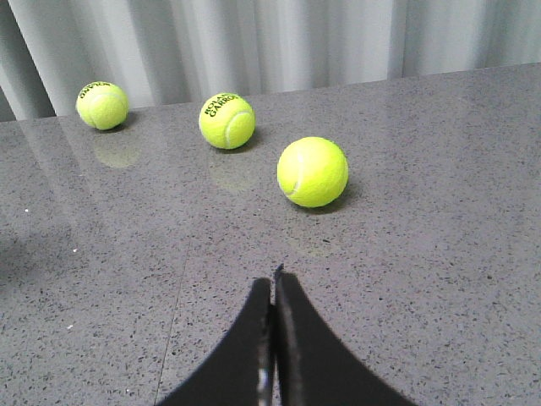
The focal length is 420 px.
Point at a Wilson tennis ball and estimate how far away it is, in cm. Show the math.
Location: (226, 116)
Edges: (199, 120), (254, 120)
Apparent span = 254 − 199 = 55 px
Physical span ≈ 6.6 cm
Distance from the camera = focal length × physical span ÷ apparent span = 420 × 6.6 ÷ 55 = 50.4 cm
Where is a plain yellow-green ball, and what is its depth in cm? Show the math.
Location: (313, 165)
Edges: (277, 172), (347, 172)
Apparent span = 347 − 277 = 70 px
Physical span ≈ 6.4 cm
Distance from the camera = focal length × physical span ÷ apparent span = 420 × 6.4 ÷ 70 = 38.4 cm
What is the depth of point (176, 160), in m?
0.51
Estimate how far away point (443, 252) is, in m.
0.34
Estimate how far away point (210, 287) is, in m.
0.33
